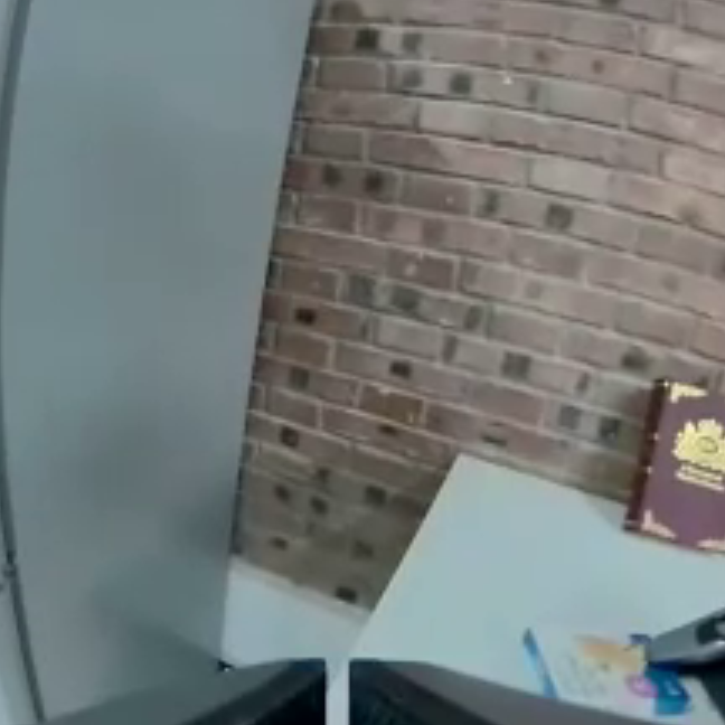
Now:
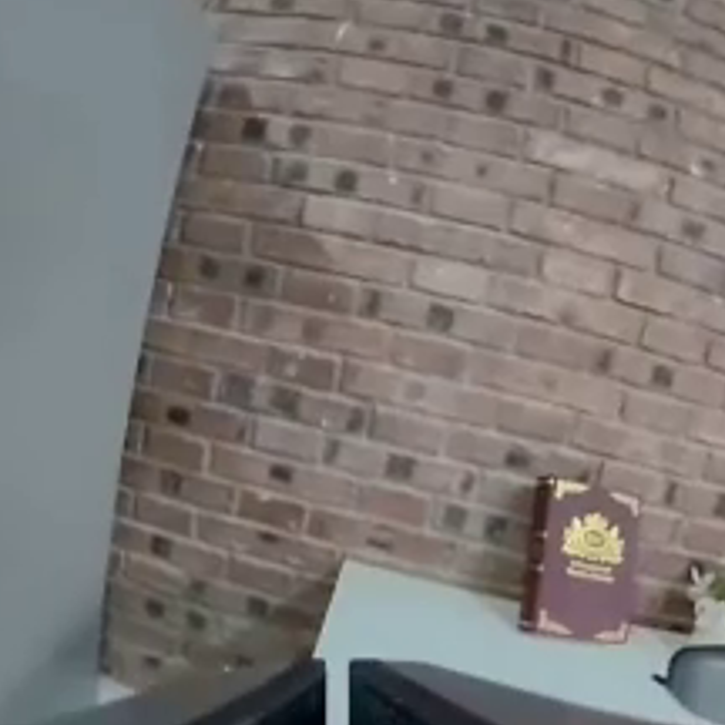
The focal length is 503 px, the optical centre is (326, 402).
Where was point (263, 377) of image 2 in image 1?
[384, 278]
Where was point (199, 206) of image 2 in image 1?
[319, 117]
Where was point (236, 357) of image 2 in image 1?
[358, 259]
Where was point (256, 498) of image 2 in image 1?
[377, 392]
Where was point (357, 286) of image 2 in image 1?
[475, 188]
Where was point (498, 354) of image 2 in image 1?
[618, 253]
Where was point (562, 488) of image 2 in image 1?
[678, 391]
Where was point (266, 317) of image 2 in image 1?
[387, 220]
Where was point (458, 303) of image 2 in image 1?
[577, 202]
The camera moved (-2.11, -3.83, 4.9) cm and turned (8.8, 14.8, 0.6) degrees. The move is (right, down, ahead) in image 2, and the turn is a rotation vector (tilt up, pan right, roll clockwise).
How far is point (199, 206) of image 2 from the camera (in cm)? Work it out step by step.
In image 1: (319, 117)
Lens distortion: too large to triangulate
Depth ≈ 77.6 cm
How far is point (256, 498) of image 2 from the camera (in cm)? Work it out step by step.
In image 1: (377, 392)
Lens distortion: small
Without the rotation = (377, 392) rotated by (-8.8, -14.8, -0.6) degrees = (246, 470)
Shift in y = 470 − 498 = -28 px
Pixels from centre = 470 − 402 = 68 px
Depth = (focal length × move down − pixels from centre × move ahead) / shift = (503 × (-3.83) − 68 × 4.9) / (-28) = (-1926.49 − 333.2) / (-28) = -2259.69 / (-28) = 80.7 cm
